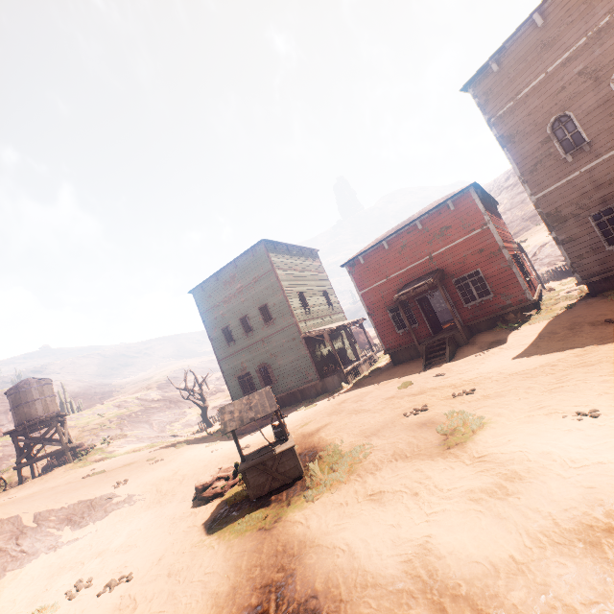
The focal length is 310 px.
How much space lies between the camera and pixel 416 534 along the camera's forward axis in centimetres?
411

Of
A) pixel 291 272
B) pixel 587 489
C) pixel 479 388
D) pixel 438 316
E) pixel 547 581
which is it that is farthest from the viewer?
pixel 438 316

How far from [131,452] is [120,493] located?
40.7 ft

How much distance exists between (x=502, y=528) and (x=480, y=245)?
14.2 metres

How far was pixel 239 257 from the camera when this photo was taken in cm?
2223

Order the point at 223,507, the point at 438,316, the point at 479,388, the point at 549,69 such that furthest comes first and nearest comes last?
the point at 438,316 → the point at 549,69 → the point at 479,388 → the point at 223,507

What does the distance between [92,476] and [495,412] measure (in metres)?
19.2

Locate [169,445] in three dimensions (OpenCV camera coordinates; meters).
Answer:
(-9.28, 9.35, 20.70)

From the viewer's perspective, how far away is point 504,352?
11.0m

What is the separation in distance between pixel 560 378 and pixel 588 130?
10424mm

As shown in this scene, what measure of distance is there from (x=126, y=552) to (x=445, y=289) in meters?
16.2

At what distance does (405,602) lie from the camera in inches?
127

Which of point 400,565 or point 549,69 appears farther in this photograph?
point 549,69

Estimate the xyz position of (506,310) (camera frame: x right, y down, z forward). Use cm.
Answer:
(951, 16, 1466)

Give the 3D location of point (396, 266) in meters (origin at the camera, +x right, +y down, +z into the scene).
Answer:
(5.19, -2.36, 17.77)

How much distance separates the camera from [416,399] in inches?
386

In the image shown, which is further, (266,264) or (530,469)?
(266,264)

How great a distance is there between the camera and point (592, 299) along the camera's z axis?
1209 centimetres

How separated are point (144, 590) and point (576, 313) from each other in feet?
48.0

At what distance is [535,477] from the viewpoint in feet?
13.5

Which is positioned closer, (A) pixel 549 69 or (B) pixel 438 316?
(A) pixel 549 69

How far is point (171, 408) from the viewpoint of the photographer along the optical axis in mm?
42438

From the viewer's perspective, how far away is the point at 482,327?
1559cm
